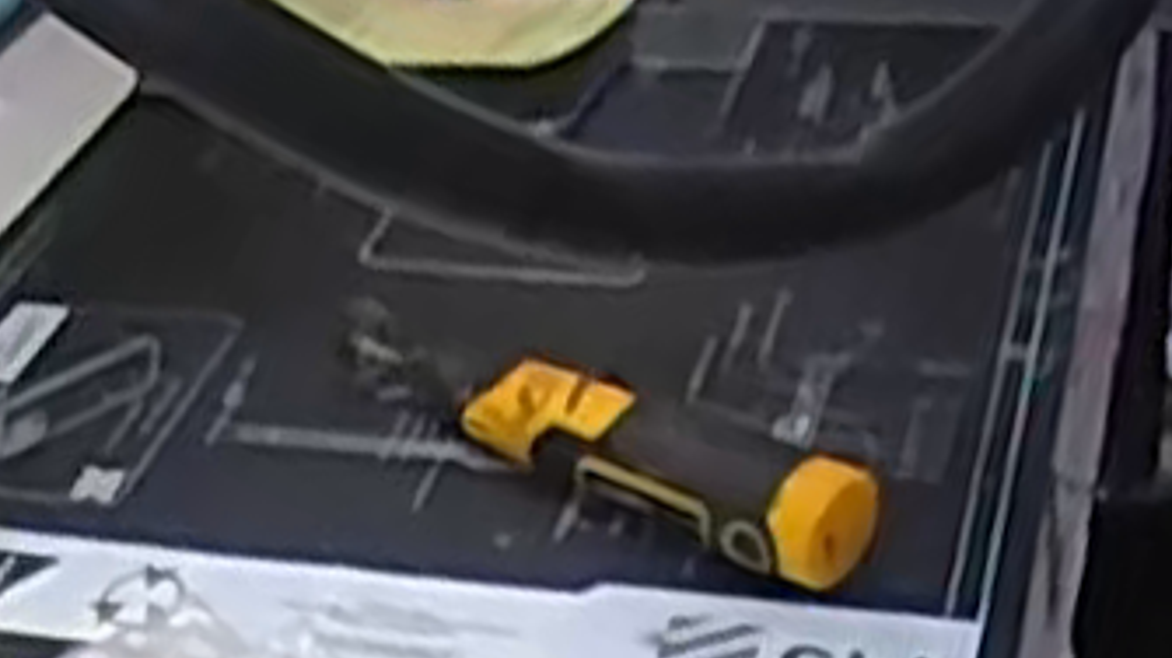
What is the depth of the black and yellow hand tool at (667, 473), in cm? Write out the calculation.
Edge pixels: (459, 400), (875, 542)
True span across the view ≈ 11.0 cm
Span in pixels = √((875 − 459)² + (542 − 400)²) = 440 px
Focal length ≈ 2320 px
Distance from the camera = focal length × true span / span in pixels = 2320 × 11.0 / 440 = 58.0 cm
